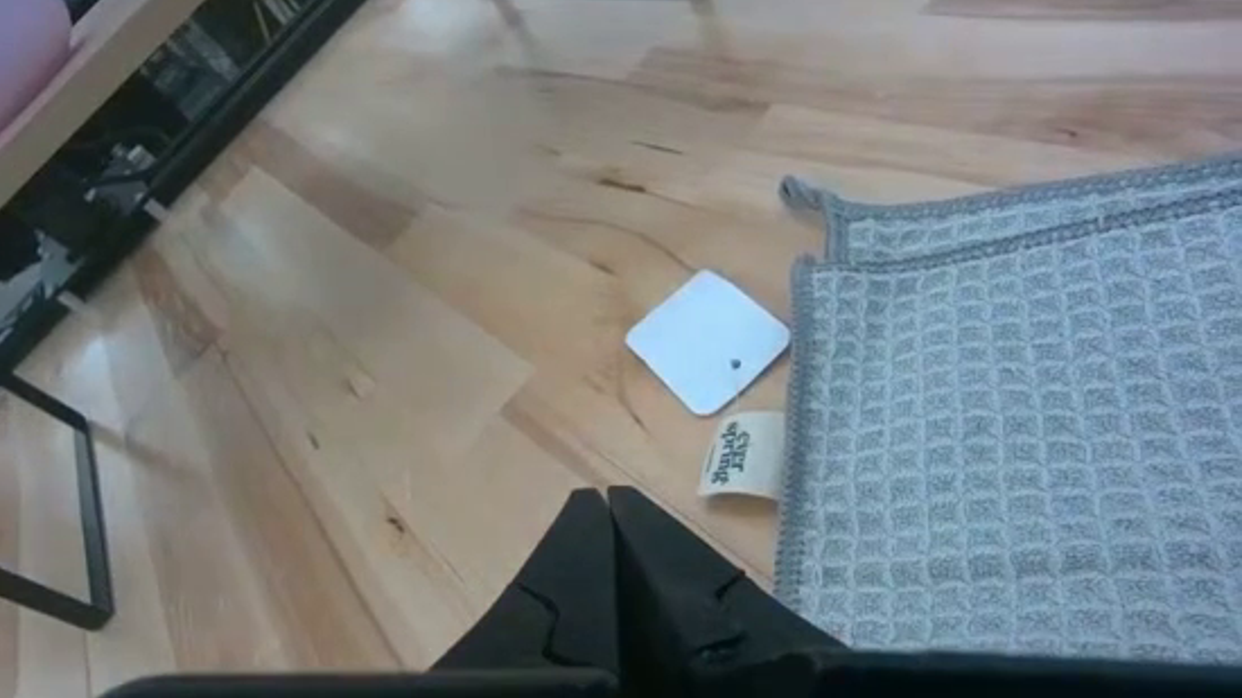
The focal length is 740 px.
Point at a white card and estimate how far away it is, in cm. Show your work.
Pixel: (707, 339)
Edge pixels: (665, 381), (751, 298)
Span in the image = √((751 − 665)² + (381 − 298)²) = 120 px
Actual span ≈ 3.6 cm
Distance from the camera = focal length × actual span / span in the image = 740 × 3.6 / 120 = 22.2 cm
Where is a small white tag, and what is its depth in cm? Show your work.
Pixel: (748, 446)
Edge pixels: (709, 452), (781, 455)
Span in the image = √((781 − 709)² + (455 − 452)²) = 72 px
Actual span ≈ 1.9 cm
Distance from the camera = focal length × actual span / span in the image = 740 × 1.9 / 72 = 19.5 cm
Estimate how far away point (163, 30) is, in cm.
24.9
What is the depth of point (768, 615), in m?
0.067
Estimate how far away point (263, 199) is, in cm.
52.4
